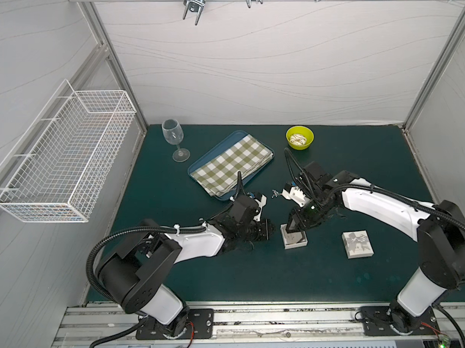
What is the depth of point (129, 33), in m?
0.94
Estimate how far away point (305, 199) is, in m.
0.80
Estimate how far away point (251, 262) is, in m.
0.86
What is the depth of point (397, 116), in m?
1.24
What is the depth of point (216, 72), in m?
1.06
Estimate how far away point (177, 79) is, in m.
1.06
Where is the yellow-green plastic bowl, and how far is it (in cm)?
(308, 133), 116.5 cm
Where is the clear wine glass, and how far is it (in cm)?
(172, 131), 99.7 cm
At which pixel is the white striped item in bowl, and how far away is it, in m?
(297, 139), 1.154 m
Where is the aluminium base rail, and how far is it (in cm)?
(79, 325), 76.4 cm
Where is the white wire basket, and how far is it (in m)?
(59, 169), 0.700 m
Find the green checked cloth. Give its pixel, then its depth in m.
(218, 177), 1.059 m
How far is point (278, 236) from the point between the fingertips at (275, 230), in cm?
3.1
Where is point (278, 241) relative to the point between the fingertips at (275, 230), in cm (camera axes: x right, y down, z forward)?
1.1, 3.9, 1.0
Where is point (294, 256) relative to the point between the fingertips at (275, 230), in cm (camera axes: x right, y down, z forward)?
5.9, 7.9, -1.9
